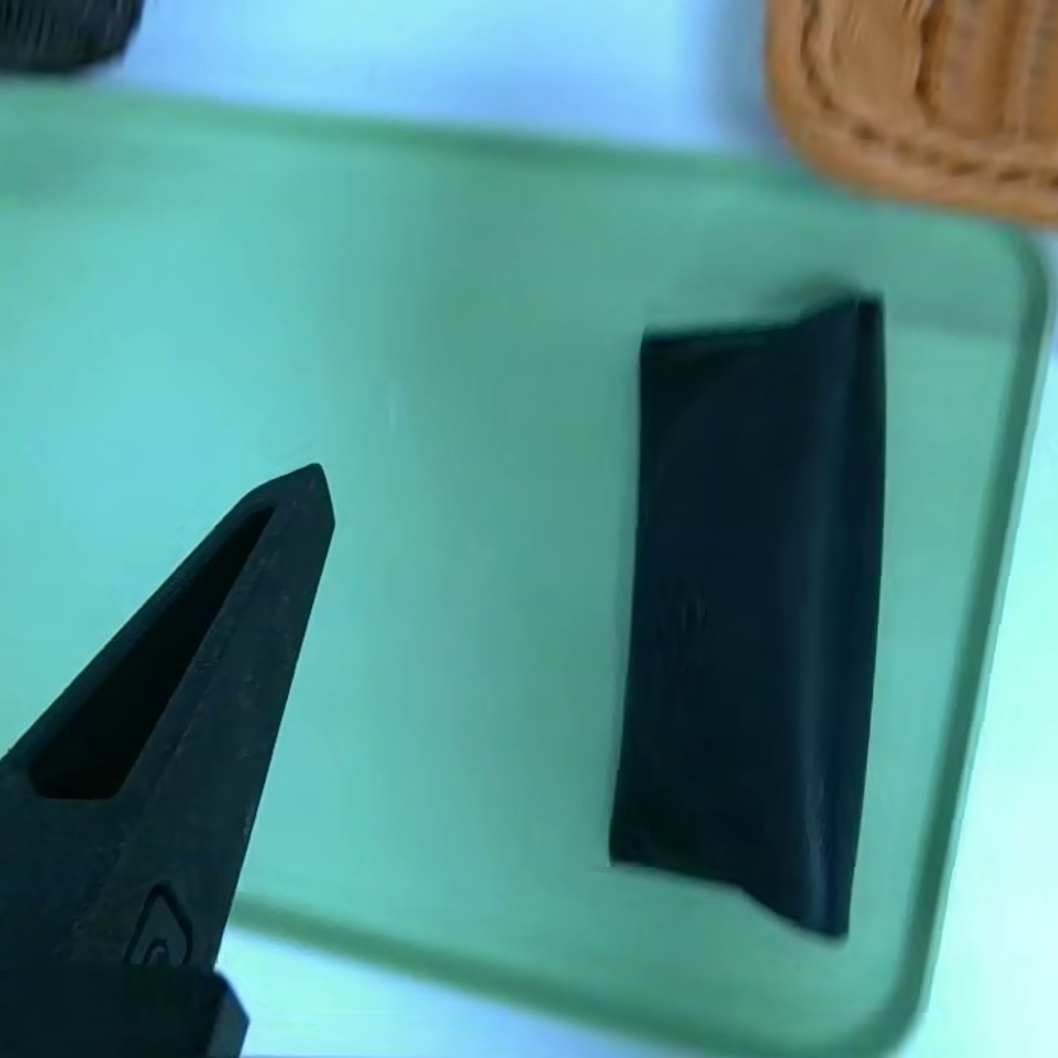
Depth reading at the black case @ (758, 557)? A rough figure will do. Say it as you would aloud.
twenty-seven centimetres
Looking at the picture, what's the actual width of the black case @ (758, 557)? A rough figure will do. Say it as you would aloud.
seven centimetres
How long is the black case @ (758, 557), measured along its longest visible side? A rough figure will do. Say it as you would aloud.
fifteen centimetres
